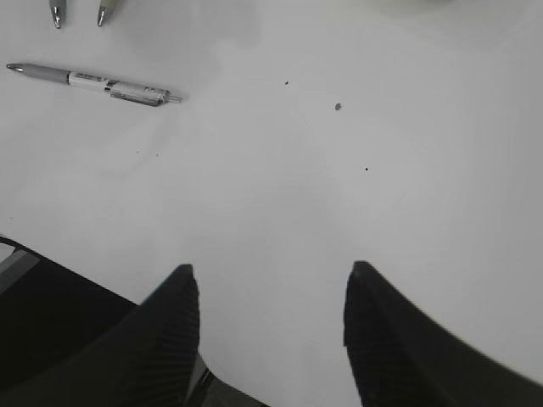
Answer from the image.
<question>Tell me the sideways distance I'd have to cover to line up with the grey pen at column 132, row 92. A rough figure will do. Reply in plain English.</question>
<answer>The sideways correction needed to align the end effector with the grey pen at column 132, row 92 is 11 cm left.</answer>
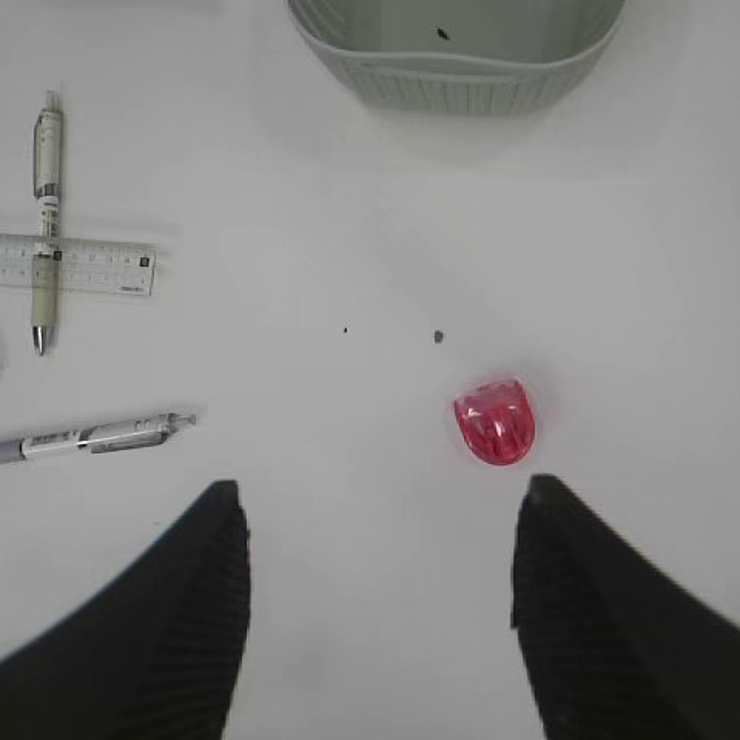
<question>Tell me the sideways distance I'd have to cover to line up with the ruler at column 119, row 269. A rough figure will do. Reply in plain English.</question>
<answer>The sideways correction needed to align the end effector with the ruler at column 119, row 269 is 14 cm left.</answer>
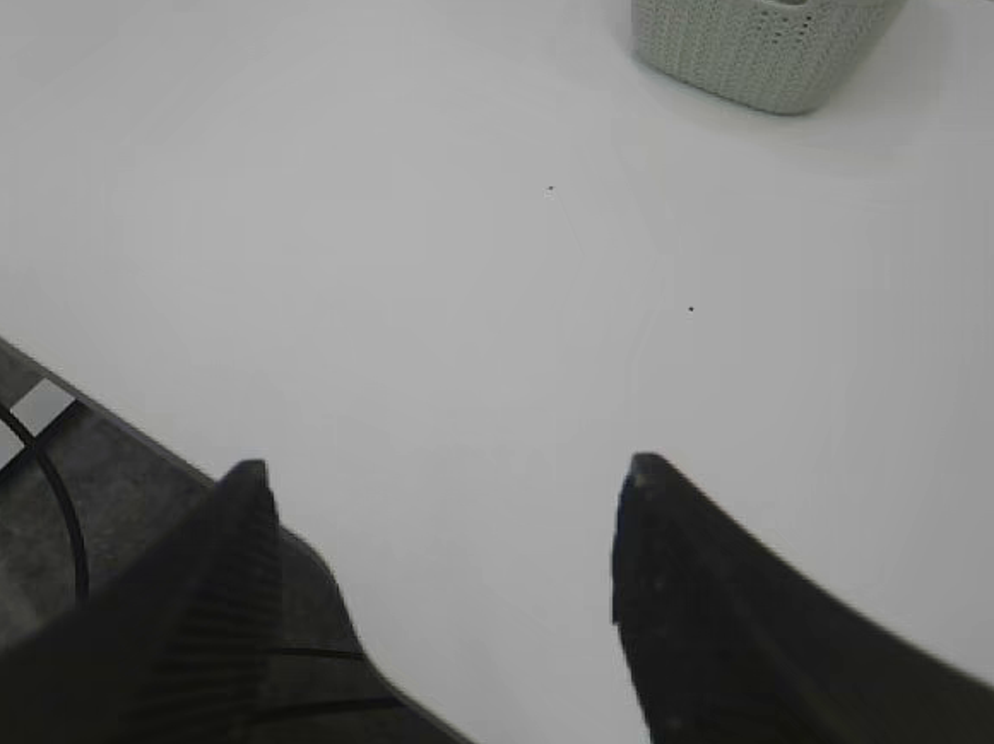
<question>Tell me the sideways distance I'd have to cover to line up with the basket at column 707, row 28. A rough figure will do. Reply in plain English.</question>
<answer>The sideways correction needed to align the end effector with the basket at column 707, row 28 is 16 cm right.</answer>
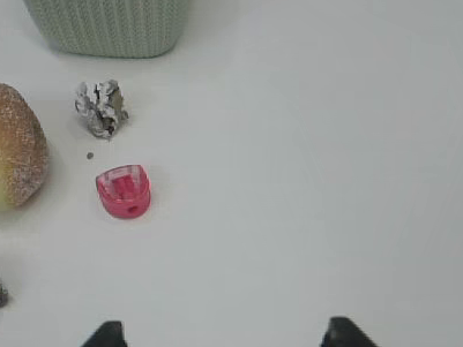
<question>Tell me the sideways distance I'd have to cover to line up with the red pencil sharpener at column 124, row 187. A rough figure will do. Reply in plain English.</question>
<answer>The sideways correction needed to align the end effector with the red pencil sharpener at column 124, row 187 is 7 cm left.</answer>
